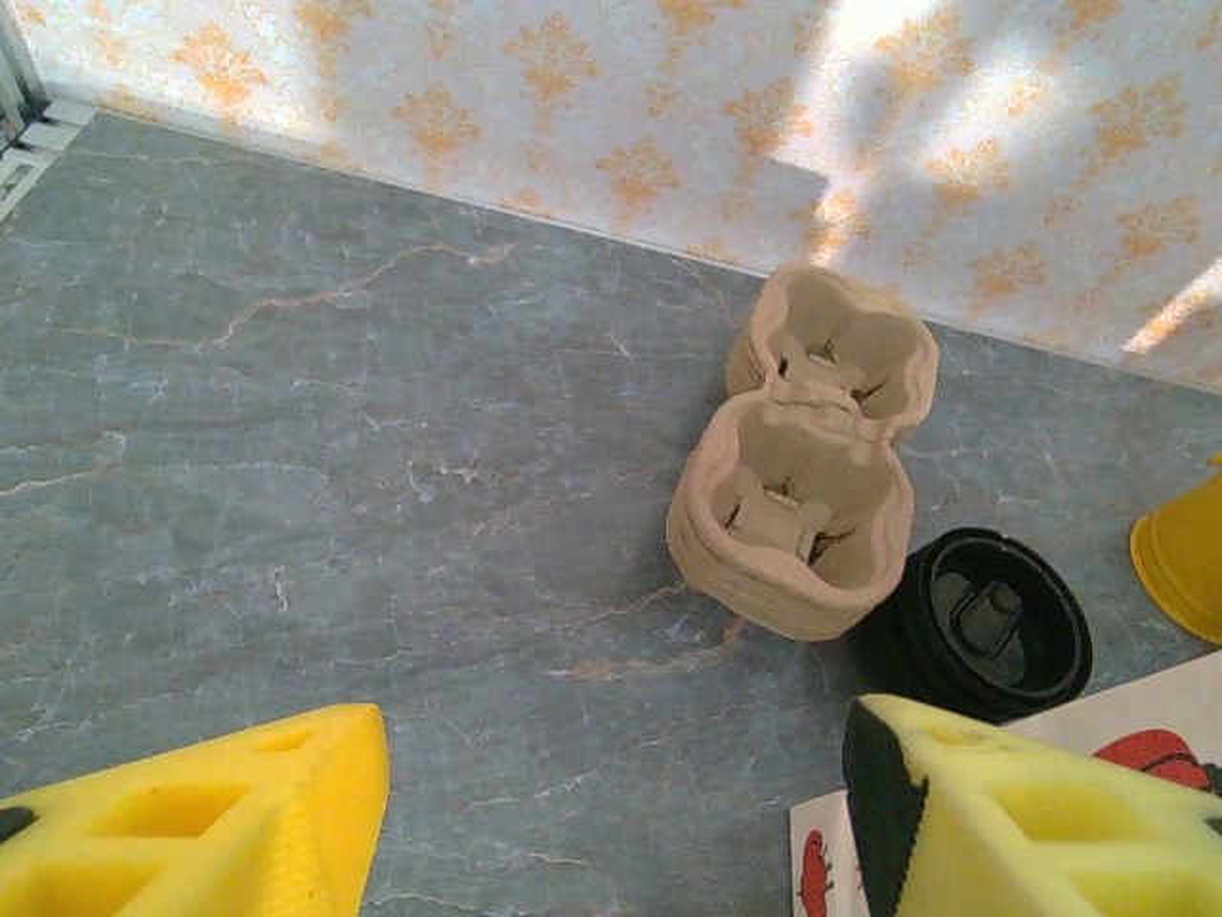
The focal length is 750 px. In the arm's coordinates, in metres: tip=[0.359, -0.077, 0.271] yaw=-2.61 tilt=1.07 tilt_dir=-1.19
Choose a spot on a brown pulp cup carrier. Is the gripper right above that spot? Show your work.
Brown pulp cup carrier: at (791, 507)
Going straight down, the gripper lands at: (453, 896)
Gap right in the image ≈ 0.152 m
Gap up in the image ≈ 0.177 m
Image right, in the arm's axes = (cos(yaw), sin(yaw)) = (cos(-2.61), sin(-2.61)) = (-0.862, -0.507)
Image up, in the arm's axes = (-sin(yaw), cos(yaw)) = (0.507, -0.862)
Move = gap right × image right + gap up × image up = 0.152 × (-0.862, -0.507) + 0.177 × (0.507, -0.862) = (-0.041, -0.230) m
Goal = tip + move = (0.359, -0.077) + (-0.041, -0.230) = (0.318, -0.307) m
Length of the move = √((-0.041)² + (-0.230)²) = 0.234 m
Lined up (within 0.02 m)? 0.234 ≥ 0.02, so no
